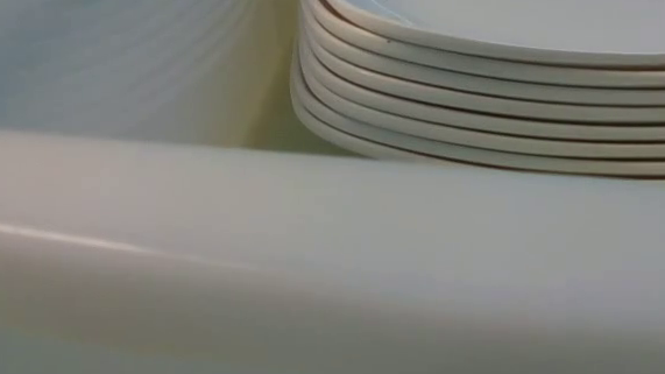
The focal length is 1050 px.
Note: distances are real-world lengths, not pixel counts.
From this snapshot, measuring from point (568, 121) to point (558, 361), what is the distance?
0.219 m

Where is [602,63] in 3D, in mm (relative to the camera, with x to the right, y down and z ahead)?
(82, -38, 315)

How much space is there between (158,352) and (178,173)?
23 mm

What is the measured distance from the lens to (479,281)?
117 mm

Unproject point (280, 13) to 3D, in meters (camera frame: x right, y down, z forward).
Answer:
(-0.020, -0.068, 0.420)

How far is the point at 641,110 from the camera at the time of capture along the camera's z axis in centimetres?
31.9

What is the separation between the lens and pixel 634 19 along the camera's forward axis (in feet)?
1.134

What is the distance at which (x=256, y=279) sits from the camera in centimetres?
12.2

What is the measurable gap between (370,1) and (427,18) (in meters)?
0.021

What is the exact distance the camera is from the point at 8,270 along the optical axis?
0.129 meters

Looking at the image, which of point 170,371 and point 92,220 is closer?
point 92,220

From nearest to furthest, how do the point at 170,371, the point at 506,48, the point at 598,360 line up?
the point at 598,360
the point at 170,371
the point at 506,48

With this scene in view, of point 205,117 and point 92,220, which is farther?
point 205,117

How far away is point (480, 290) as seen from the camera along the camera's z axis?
0.116 m

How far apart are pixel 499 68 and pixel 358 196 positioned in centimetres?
19.7

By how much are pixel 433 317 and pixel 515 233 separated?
0.015 meters

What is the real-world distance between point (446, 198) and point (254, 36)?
0.917ft

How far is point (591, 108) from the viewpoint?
1.049 feet

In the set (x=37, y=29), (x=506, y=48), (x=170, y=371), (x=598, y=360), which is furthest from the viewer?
(x=506, y=48)

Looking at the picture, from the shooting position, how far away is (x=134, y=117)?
0.298m

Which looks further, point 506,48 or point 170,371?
point 506,48

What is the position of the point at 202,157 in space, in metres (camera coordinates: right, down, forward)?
(-0.016, -0.004, 0.138)

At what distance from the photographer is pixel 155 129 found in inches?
12.26
